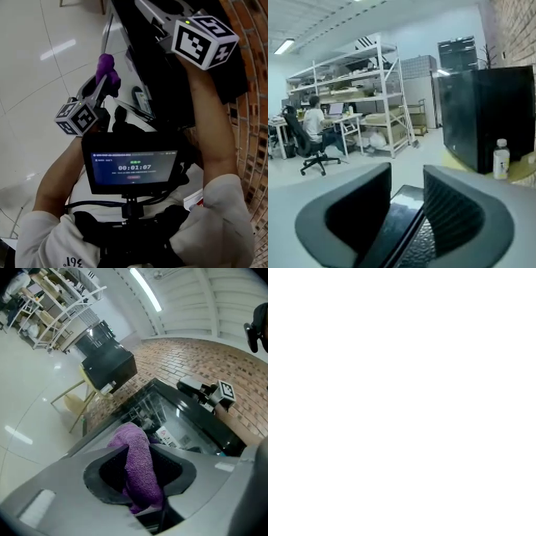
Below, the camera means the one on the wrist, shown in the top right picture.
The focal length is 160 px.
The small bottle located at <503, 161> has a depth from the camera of 0.62 m.
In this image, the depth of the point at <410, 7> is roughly 2.23 m.
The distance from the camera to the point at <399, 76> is 2.77 m.
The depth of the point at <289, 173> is 2.35 m.
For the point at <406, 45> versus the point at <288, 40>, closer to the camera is the point at <288, 40>.
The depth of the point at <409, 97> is 3.77 m.
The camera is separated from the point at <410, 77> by 3.66 m.
